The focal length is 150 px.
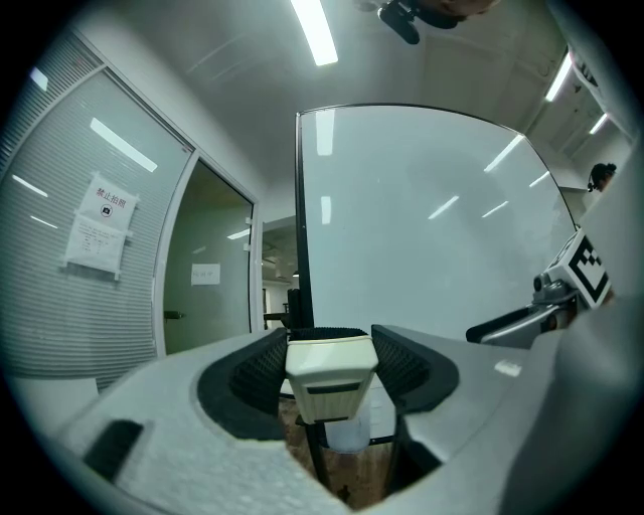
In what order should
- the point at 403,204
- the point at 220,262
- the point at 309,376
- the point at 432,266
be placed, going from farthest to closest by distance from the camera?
the point at 220,262, the point at 403,204, the point at 432,266, the point at 309,376

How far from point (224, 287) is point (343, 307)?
1377mm

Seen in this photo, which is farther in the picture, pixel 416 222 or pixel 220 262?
pixel 220 262

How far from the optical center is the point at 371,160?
1.004 ft

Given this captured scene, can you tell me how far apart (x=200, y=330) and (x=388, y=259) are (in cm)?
139.4

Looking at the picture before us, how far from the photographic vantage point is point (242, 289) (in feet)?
4.646

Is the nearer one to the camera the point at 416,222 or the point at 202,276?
the point at 416,222

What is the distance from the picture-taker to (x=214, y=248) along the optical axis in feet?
3.848

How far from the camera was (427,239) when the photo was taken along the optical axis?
0.249 metres

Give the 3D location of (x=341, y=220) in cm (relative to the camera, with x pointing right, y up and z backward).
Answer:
(3.2, 6.6, -27.9)

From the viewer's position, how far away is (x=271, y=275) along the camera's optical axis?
229.3cm

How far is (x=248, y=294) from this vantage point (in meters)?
1.480

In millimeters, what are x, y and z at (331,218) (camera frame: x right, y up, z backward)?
(13, 71, -283)

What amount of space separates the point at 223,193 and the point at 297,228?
148.9 cm

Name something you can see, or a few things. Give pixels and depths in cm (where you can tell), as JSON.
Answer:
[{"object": "eraser", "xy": [330, 378], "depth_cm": 6.4}, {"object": "box", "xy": [349, 435]}]

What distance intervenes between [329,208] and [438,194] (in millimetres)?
236

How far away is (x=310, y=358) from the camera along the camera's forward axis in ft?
0.222

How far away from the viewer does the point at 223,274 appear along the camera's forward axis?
124.3 cm
